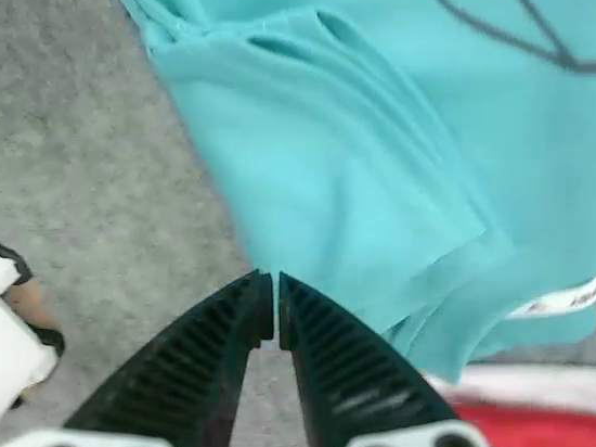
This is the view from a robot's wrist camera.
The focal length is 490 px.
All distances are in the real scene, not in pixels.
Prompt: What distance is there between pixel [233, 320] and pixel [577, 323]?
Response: 5.1 inches.

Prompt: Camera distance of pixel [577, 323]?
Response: 6.8 inches.

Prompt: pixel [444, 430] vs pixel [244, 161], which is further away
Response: Pixel [244, 161].

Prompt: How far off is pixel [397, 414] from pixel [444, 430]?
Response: 0.3 inches.

